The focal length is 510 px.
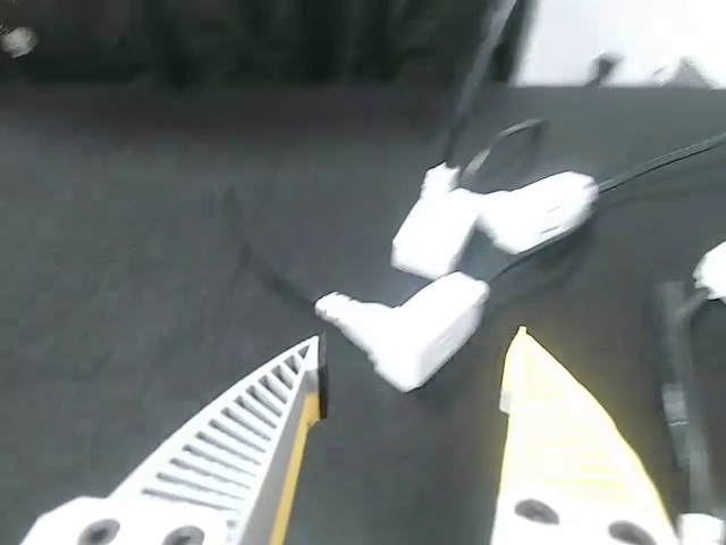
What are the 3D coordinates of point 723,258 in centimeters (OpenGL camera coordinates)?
(18.7, 0.4, -26.0)

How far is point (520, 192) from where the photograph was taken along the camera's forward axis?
0.929 feet

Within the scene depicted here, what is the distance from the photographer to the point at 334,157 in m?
0.346

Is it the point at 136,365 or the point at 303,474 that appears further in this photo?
the point at 136,365

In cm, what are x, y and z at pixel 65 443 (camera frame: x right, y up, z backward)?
(-11.6, -7.2, -21.0)

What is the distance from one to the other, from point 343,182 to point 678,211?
0.655 feet

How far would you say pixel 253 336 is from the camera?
245mm

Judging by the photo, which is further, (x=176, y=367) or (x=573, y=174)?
(x=573, y=174)

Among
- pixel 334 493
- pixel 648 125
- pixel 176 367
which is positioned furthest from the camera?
pixel 648 125

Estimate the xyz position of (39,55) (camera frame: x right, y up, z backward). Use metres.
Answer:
(-0.260, 0.176, -0.431)

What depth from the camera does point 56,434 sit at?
8.38 inches

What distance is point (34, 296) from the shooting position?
264 millimetres

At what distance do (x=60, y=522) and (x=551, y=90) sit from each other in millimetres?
423

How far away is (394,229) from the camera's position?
0.295 metres

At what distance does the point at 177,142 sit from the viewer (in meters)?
0.360

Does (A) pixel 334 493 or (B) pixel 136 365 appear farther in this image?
(B) pixel 136 365

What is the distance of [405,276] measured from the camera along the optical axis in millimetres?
270

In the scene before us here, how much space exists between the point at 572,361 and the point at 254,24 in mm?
355

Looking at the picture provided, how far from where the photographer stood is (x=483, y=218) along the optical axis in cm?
28.6

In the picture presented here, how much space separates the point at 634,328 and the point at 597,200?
95mm

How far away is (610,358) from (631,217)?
10.5cm

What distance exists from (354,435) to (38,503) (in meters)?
0.122

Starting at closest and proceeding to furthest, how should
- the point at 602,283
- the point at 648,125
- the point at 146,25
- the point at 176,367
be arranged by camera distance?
1. the point at 176,367
2. the point at 602,283
3. the point at 648,125
4. the point at 146,25
